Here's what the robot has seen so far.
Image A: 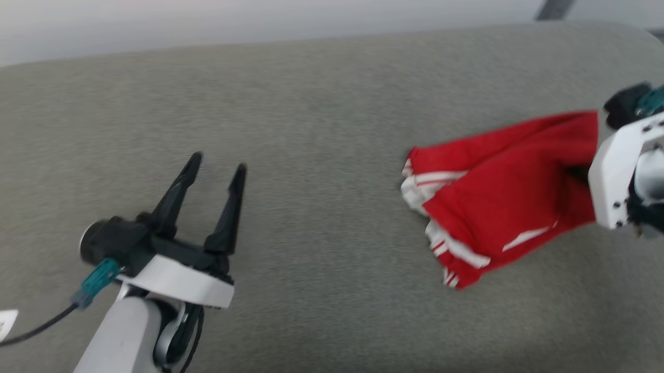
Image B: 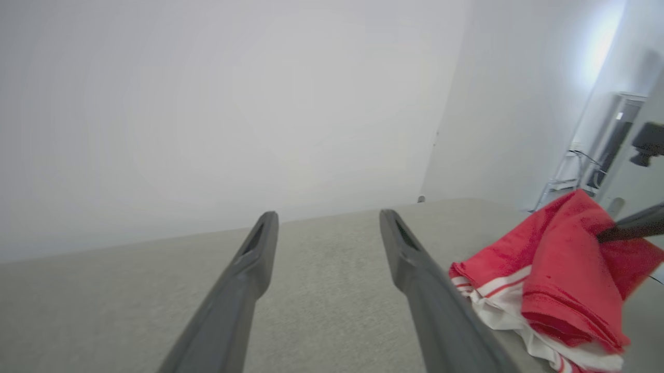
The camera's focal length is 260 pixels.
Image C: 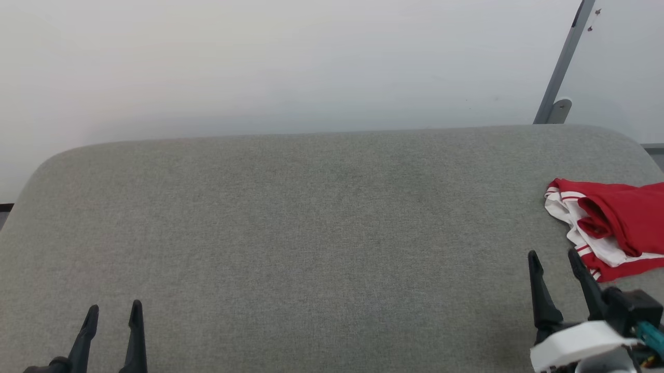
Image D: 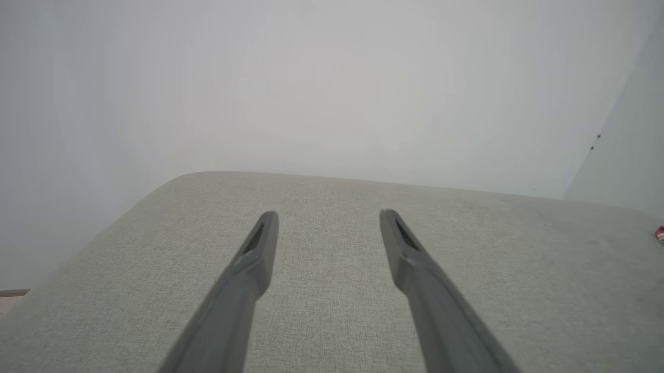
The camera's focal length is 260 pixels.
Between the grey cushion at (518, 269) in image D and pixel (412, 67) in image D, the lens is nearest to the grey cushion at (518, 269) in image D.
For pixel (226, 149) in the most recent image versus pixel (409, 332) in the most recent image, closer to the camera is pixel (409, 332) in the most recent image.
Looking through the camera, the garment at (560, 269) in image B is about 9.8in away.
